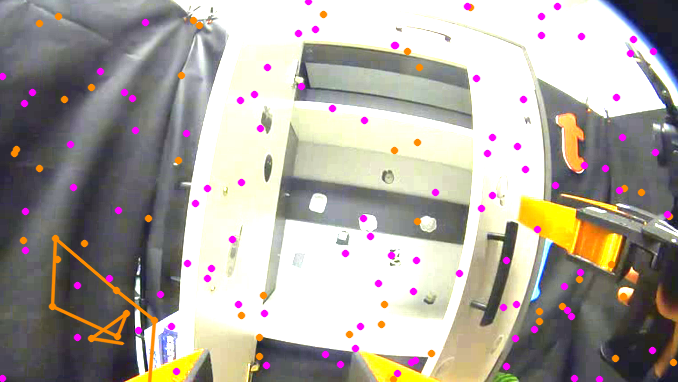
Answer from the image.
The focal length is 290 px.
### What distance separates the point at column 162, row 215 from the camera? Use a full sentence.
As far as I can tell, the point at column 162, row 215 is 0.678 metres from the camera.

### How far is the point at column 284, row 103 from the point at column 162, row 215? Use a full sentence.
In the real scene, the point at column 284, row 103 and the point at column 162, row 215 are separated by 0.541 metres, point to point.

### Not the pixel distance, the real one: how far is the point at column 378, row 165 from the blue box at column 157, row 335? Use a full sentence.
The direct distance between the point at column 378, row 165 and the blue box at column 157, row 335 works out to 0.665 metres.

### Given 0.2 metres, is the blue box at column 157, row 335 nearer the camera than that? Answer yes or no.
no

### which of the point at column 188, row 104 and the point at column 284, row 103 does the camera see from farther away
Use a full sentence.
Comparing the point at column 284, row 103 and the point at column 188, row 104, the more distant object is the point at column 188, row 104.

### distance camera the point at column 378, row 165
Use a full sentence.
The estimated depth of the point at column 378, row 165 from the camera is 0.720 metres.

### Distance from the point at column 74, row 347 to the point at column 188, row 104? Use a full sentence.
The Euclidean distance from the point at column 188, row 104 to the point at column 74, row 347 measures 0.837 metres.

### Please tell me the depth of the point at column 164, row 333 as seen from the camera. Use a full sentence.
From the viewpoint of this photo, the point at column 164, row 333 is 0.411 metres away.

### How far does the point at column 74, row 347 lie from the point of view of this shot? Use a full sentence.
The point at column 74, row 347 lies at roughly 0.341 metres from the camera.

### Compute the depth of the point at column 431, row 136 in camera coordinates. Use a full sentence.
From the viewpoint of this photo, the point at column 431, row 136 is 0.533 metres away.

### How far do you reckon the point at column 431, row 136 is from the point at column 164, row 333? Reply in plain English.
Straight-line distance, the point at column 431, row 136 to the point at column 164, row 333: 0.678 metres.

